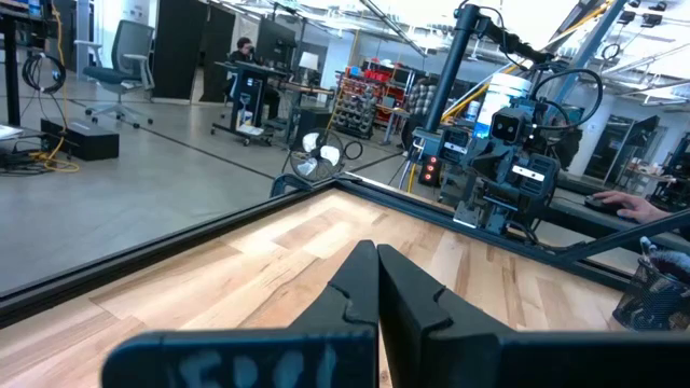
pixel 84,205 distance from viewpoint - 1.72 meters
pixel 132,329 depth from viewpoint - 0.26 meters
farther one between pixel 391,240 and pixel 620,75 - pixel 620,75
